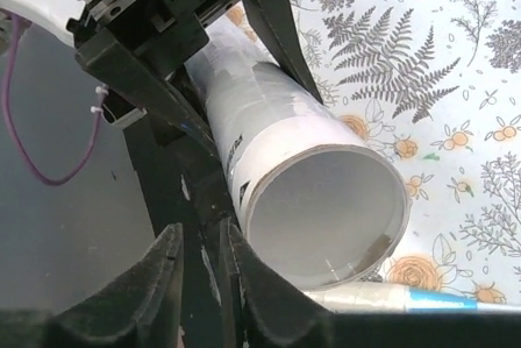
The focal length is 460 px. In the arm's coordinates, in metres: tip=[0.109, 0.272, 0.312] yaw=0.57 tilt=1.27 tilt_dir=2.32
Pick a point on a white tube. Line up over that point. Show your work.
White tube: pixel (319, 203)
Going straight down, the gripper lands at: (369, 298)
Offset right in the image ≈ 0.024 m, after correcting for the viewing angle (in raw pixels, the point is left of the landing spot)
Offset up in the image ≈ 0.021 m
Image right, in the arm's axes = (cos(yaw), sin(yaw)) = (cos(0.57), sin(0.57)) = (0.842, 0.540)
Image up, in the arm's axes = (-sin(yaw), cos(yaw)) = (-0.540, 0.842)
Move = offset right × image right + offset up × image up = 0.024 × (0.842, 0.540) + 0.021 × (-0.540, 0.842) = (0.009, 0.031) m
Target = tip + move = (0.109, 0.272) + (0.009, 0.031) = (0.118, 0.303) m
Length of the move = √(0.009² + 0.031²) = 0.032 m
Lined up before the move (within 0.02 m)? 0.032 ≥ 0.02, so no
